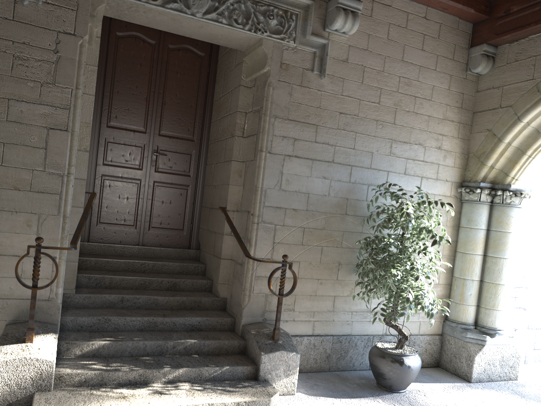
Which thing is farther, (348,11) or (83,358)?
(348,11)

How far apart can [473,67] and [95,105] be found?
336cm

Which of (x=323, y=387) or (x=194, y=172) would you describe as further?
(x=194, y=172)

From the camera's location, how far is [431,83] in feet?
13.4

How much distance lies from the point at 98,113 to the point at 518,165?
368 cm

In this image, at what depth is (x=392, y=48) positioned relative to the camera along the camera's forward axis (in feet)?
12.8

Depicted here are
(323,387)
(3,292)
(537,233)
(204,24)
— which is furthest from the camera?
(537,233)

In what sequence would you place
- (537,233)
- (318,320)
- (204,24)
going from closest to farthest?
1. (204,24)
2. (318,320)
3. (537,233)

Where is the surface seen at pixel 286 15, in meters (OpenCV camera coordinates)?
(0.12, -1.56, 3.49)

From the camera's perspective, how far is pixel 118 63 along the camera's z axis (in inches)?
165

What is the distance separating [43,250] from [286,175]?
178cm

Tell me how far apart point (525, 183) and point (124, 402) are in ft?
13.7

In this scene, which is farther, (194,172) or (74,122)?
(194,172)

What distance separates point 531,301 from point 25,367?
180 inches

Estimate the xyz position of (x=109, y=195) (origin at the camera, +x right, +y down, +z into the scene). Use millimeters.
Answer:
(-1459, -262, 4245)

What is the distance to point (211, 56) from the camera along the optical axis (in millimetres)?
4491

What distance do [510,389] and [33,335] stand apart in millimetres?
3721

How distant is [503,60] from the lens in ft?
13.3

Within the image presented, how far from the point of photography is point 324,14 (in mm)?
3629

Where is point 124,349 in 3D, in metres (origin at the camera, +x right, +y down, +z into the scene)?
(-0.97, 0.83, 3.11)

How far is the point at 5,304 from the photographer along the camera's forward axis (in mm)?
2920

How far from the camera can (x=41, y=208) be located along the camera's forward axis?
296 cm

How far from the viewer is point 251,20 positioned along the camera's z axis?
337cm
